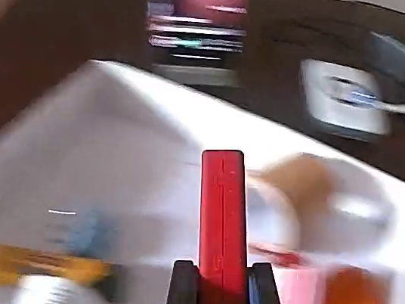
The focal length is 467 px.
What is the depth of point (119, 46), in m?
0.43
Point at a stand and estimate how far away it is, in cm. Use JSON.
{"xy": [196, 74], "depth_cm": 39.4}
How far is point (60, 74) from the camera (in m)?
0.39
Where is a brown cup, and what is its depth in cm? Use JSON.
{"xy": [300, 180], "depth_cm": 27.1}
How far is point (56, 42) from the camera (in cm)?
42.3
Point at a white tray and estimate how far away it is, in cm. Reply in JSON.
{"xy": [103, 97], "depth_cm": 34.7}
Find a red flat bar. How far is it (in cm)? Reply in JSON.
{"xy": [222, 219], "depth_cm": 12.0}
